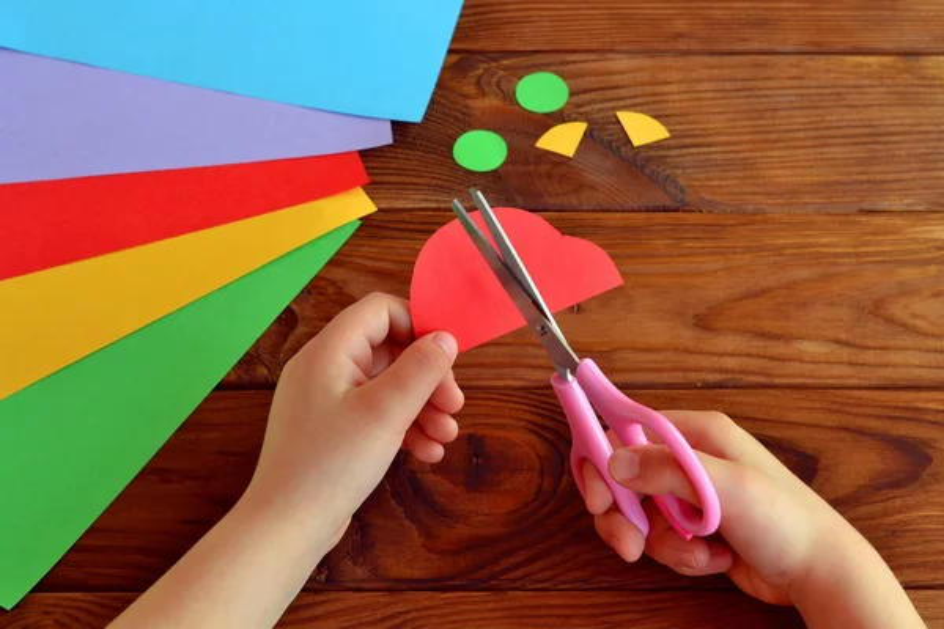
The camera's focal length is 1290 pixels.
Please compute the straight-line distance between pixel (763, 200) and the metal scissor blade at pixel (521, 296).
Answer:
Straight line: 17.6 cm.
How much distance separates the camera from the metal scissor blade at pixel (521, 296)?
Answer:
Somewhere near 53.0 cm.
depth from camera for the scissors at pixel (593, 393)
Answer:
The depth is 52.7 cm.
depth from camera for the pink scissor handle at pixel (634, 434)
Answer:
Its depth is about 53.0 cm.
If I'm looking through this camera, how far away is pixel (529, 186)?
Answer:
64.7 cm or so.
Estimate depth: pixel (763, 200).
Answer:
Around 64.4 cm.
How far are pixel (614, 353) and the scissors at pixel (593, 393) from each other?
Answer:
Approximately 8.3 cm.
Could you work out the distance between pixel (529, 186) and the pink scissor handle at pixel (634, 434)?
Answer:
About 16.7 cm, straight-line.
